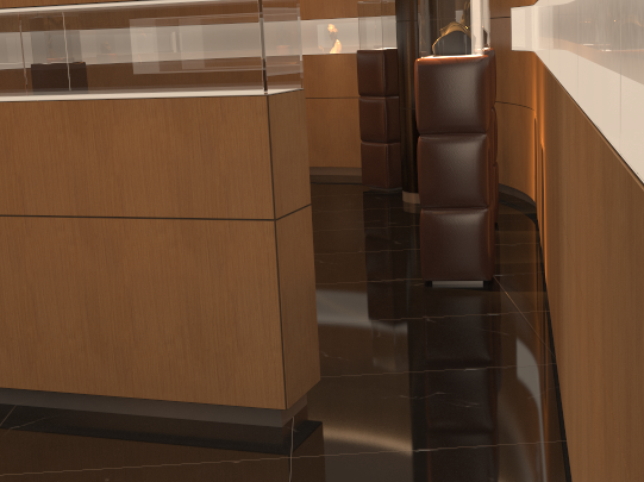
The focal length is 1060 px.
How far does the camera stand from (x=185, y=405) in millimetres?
4795

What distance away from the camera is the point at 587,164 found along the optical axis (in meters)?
2.62

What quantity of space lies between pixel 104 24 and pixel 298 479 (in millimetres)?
2056

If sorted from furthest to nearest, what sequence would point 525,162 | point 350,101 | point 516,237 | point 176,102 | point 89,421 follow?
point 350,101
point 525,162
point 516,237
point 89,421
point 176,102

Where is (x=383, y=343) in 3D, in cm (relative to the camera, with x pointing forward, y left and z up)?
(579, -34, -56)

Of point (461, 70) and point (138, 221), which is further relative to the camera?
point (461, 70)

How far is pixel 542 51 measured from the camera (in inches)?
264

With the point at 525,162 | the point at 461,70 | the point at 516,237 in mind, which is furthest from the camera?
the point at 525,162

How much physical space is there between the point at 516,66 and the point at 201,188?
6195mm

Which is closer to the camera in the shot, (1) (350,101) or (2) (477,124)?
(2) (477,124)

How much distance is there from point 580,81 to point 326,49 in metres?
9.72

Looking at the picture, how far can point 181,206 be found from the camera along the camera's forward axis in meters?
4.54

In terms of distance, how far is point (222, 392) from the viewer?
4648mm

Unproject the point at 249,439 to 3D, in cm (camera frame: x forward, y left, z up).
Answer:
(452, 31, -85)

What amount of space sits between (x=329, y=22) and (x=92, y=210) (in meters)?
8.12

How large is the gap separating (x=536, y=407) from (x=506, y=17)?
6.27 meters

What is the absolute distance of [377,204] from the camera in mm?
10471

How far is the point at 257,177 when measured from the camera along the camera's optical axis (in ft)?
14.4

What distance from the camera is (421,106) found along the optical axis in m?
6.78

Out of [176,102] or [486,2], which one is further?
[486,2]

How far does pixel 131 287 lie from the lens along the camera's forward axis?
15.4 feet

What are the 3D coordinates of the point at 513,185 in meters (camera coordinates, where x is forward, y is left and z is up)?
(10.38, -1.90, 0.55)

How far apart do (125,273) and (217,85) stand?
0.96m
